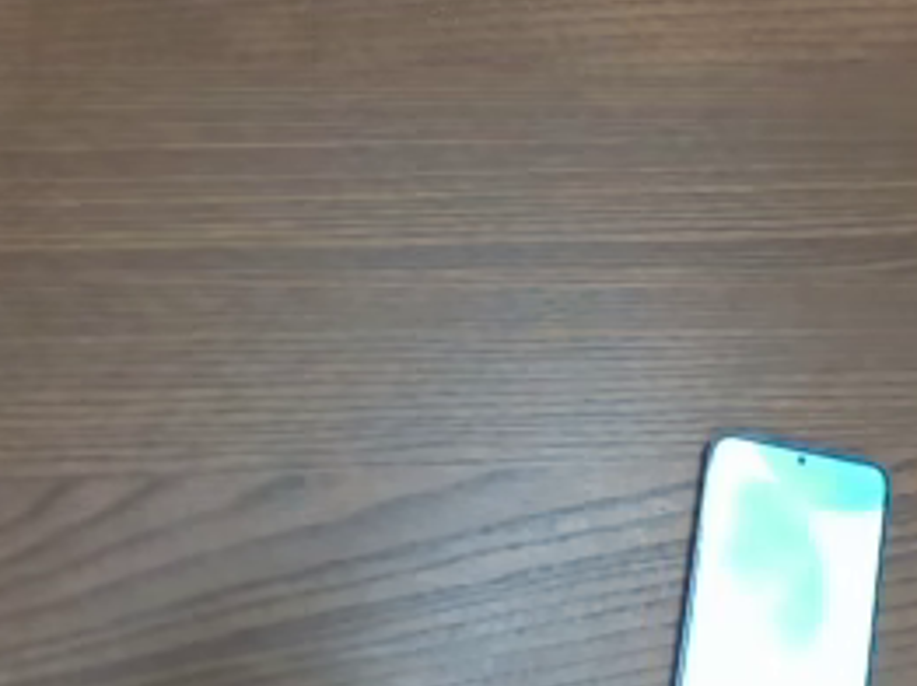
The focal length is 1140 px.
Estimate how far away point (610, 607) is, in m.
0.44
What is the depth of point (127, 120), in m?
0.45
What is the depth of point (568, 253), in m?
0.47
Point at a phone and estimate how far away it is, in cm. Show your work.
Location: (789, 537)
Opposite edges: (679, 638), (870, 664)
Apparent span = sqrt((870 - 679)^2 + (664 - 638)^2) = 193 px
Real span ≈ 7.6 cm
Distance = focal length * real span / apparent span = 1140 * 7.6 / 193 = 44.9 cm
